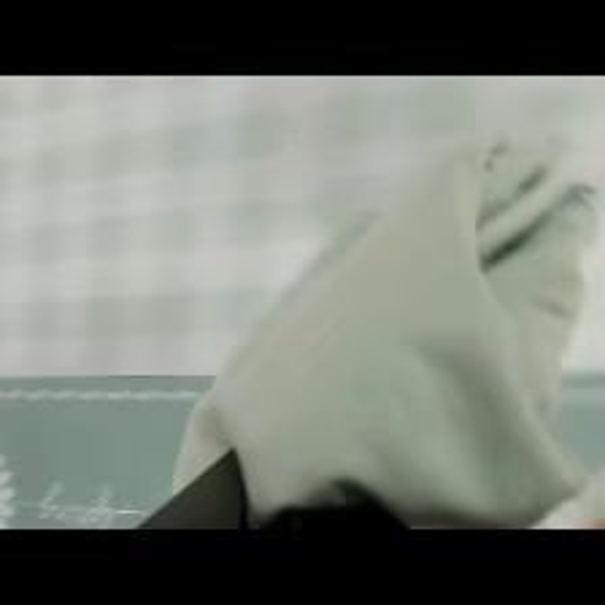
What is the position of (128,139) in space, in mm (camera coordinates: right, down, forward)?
(-133, -196, 614)

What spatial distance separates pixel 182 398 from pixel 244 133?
0.829 feet

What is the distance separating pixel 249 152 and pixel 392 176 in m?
0.135

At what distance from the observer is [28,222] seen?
66.3 centimetres

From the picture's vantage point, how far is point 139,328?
609 mm

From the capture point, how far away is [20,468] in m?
0.674

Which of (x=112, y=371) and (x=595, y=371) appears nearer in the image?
(x=595, y=371)

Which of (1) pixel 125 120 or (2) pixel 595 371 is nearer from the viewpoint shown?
(2) pixel 595 371

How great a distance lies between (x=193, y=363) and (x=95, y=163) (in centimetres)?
23.0

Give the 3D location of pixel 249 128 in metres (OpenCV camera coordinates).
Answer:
(-0.012, -0.189, 0.562)

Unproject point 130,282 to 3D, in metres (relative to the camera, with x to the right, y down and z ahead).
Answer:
(-0.130, -0.054, 0.612)

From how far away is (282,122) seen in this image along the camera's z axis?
0.549 meters

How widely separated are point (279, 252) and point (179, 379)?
15.6 cm

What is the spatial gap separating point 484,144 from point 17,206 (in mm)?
475

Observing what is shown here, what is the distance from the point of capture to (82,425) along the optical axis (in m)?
0.639

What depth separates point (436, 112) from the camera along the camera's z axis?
49.4cm

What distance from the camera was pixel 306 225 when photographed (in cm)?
53.7

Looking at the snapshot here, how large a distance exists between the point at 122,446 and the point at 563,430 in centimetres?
39.8

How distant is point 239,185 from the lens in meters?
0.562

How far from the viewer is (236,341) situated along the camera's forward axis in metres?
0.567

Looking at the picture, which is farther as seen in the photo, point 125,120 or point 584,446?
point 125,120
